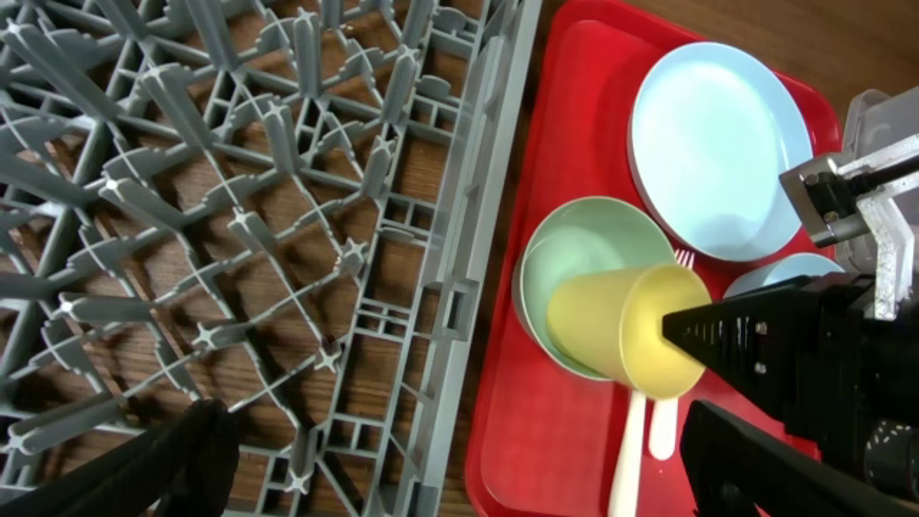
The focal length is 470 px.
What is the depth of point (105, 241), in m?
0.24
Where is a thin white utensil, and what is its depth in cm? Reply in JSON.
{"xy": [662, 432], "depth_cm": 34.5}
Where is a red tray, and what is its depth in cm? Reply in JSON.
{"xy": [550, 415], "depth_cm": 33.2}
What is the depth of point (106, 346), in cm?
26.2
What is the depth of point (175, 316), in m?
0.27
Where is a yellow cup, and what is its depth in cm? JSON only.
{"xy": [610, 306], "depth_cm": 25.7}
